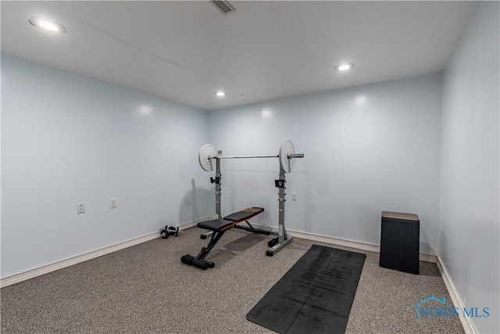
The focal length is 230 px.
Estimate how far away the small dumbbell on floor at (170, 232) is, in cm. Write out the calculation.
Endpoints: (160, 235), (182, 231)
Actual span ≈ 36.9 cm
Apparent span = √((182 − 160)² + (235 − 231)²) = 22 px
Depth = focal length × actual span ÷ apparent span = 230 × 36.9 ÷ 22 = 385.8 cm
